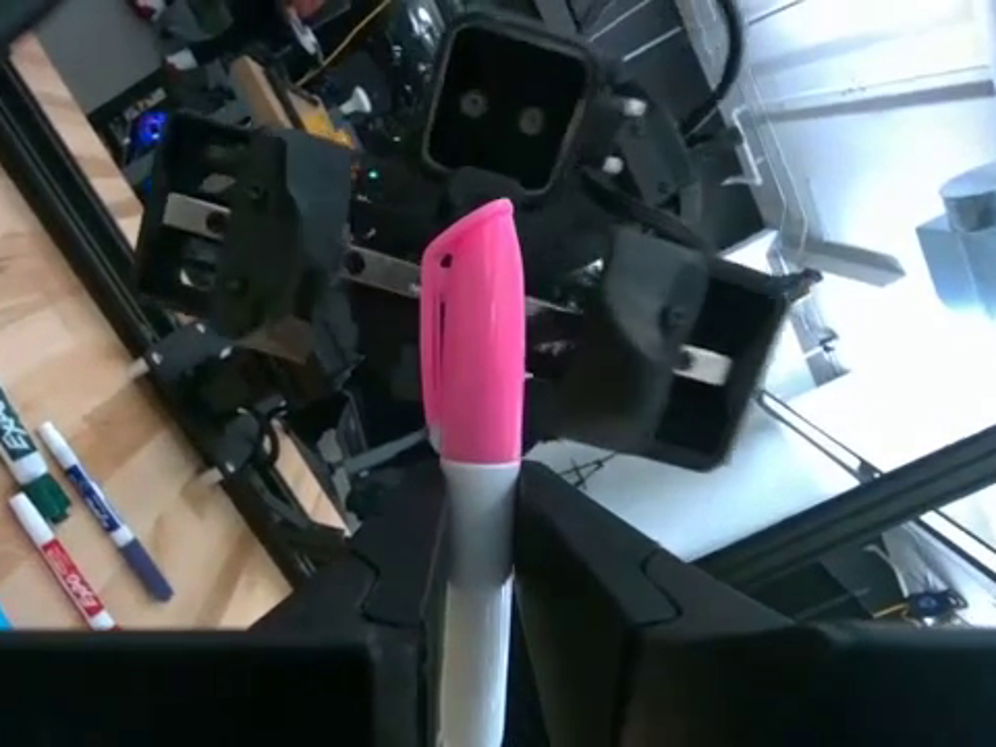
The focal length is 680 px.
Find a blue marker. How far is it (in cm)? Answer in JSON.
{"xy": [123, 538], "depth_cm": 42.9}
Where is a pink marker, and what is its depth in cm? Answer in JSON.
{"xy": [474, 335], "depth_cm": 9.7}
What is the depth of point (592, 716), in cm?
7.0
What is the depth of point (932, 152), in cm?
300.9
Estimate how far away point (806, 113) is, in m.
3.741
